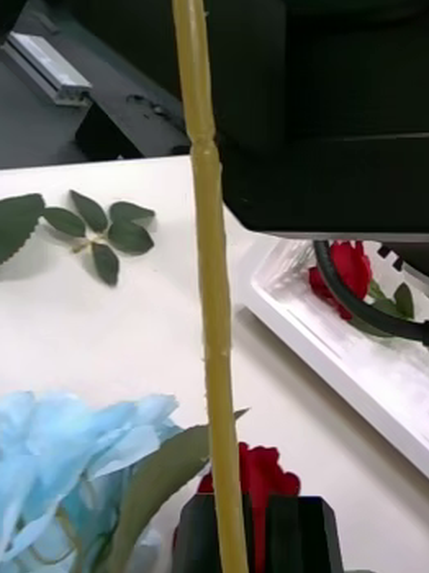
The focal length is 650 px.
<question>Which is further into the scene, the point at 63,66 or the point at 31,18?</question>
<answer>the point at 31,18</answer>
<question>is the point at 397,172 more distant from the lens than the point at 272,339
Return a boolean.</question>
<answer>false</answer>
<question>How far back from the lens is the point at 2,380 in cm?</question>
<answer>41.9cm</answer>
<question>I'd like the distance from the camera to the point at 349,164. I need it in cm.</question>
<answer>12.2cm</answer>
<question>Depth of the point at 277,144 from the viewer in cm?</question>
<answer>12.9cm</answer>
